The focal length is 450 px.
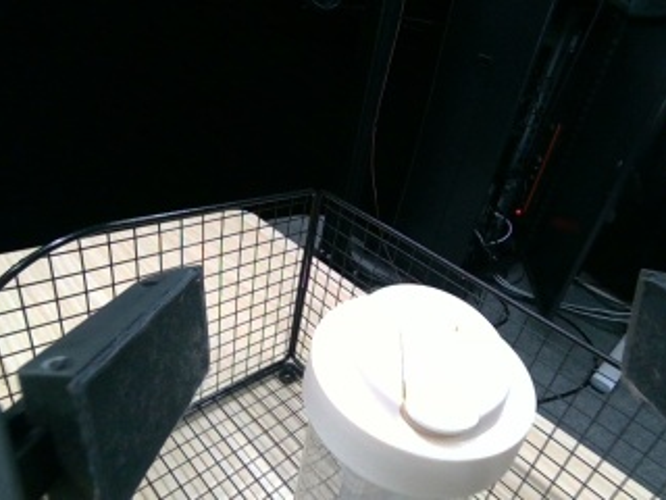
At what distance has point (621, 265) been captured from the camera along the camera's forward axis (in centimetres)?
162.8

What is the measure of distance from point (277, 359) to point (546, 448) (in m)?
0.238

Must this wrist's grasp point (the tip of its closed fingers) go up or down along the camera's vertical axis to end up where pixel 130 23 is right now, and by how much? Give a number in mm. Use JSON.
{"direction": "up", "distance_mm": 496}

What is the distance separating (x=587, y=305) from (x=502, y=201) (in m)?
0.653

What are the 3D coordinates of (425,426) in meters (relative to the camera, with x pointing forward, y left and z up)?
(0.130, -0.027, -0.051)

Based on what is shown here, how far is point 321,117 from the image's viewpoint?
1505 millimetres

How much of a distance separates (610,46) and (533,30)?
0.226m

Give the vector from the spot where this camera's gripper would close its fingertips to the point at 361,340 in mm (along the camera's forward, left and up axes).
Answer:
(46, 8, -25)

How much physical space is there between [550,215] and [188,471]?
1.554m

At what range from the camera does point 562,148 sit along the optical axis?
1488 mm

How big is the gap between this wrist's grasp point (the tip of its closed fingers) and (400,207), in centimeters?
163.8

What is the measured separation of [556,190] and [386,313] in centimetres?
154.6

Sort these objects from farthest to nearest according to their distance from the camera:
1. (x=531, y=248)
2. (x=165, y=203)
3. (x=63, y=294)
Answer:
(x=531, y=248)
(x=165, y=203)
(x=63, y=294)

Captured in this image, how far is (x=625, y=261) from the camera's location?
161.3cm

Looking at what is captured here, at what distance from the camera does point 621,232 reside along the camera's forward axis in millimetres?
1599

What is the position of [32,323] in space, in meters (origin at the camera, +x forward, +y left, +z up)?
(0.389, 0.245, -0.061)

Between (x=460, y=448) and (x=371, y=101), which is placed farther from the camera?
(x=371, y=101)

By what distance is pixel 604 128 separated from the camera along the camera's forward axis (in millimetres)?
1302

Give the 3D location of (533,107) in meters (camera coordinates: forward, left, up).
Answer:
(1.449, -0.669, 0.474)

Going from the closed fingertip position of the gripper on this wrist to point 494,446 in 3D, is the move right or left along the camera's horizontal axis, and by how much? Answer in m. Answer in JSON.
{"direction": "right", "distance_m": 0.032}

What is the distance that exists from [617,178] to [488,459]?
56.02 inches

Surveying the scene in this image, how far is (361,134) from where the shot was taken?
151.1 centimetres

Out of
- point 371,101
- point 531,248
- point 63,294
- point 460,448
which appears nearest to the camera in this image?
point 460,448

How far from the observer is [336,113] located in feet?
5.043

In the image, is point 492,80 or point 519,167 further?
point 519,167

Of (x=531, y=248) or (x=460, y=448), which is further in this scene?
(x=531, y=248)

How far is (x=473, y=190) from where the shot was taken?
4.959 feet
